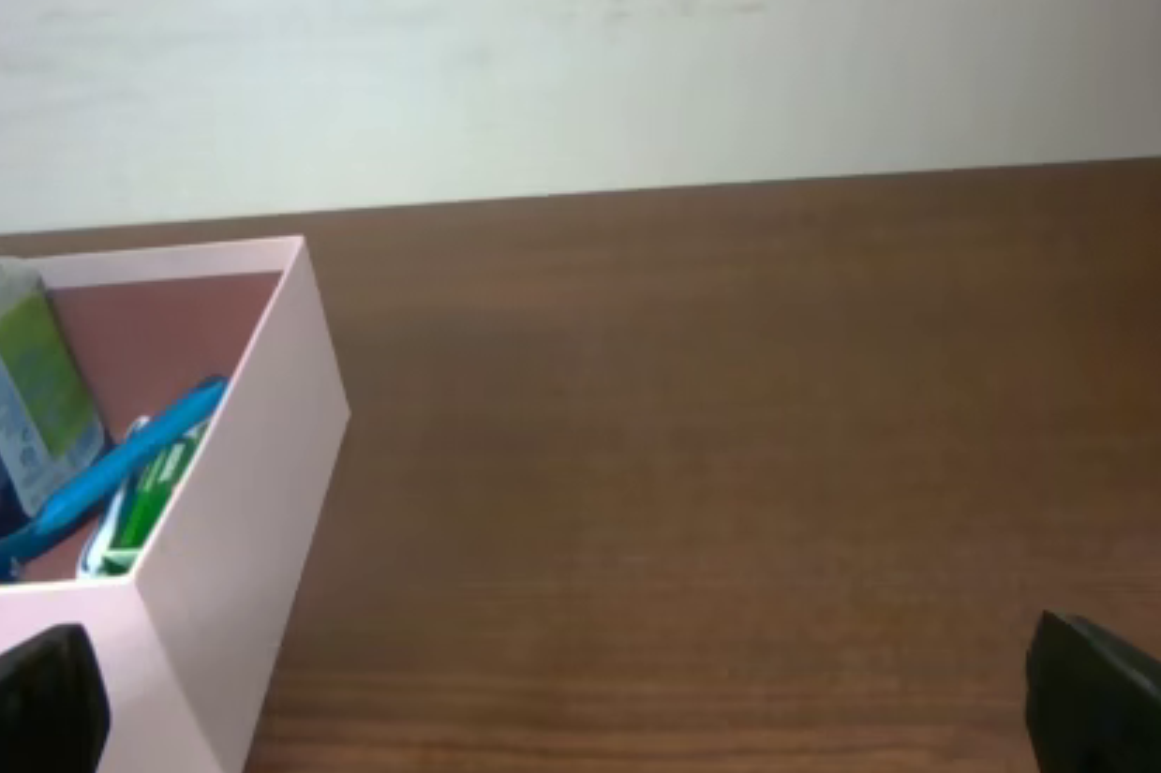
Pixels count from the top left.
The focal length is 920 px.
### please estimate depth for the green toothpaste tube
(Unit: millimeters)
346 mm.

